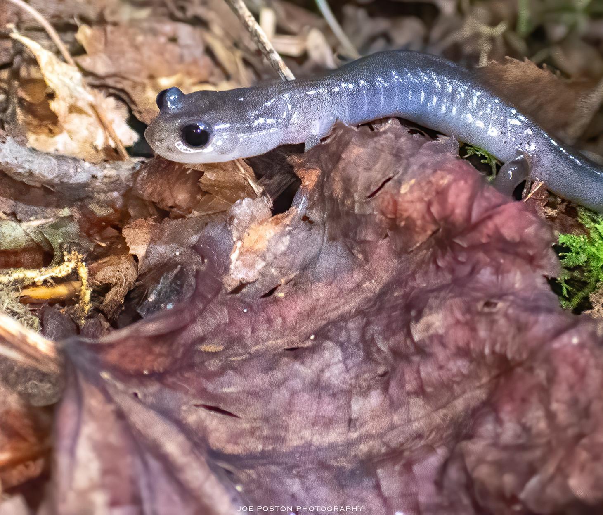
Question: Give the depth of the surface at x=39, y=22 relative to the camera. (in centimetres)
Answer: 6.1 cm

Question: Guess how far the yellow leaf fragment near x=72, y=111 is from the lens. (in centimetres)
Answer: 5.9 cm

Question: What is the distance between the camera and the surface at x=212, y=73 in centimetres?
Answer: 6.9 cm

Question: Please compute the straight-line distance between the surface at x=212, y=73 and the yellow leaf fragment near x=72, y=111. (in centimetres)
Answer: 1.8 cm

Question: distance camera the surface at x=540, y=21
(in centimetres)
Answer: 6.2 cm

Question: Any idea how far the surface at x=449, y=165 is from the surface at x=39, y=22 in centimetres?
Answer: 4.7 cm

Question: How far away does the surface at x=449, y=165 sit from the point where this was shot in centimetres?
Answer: 4.2 cm

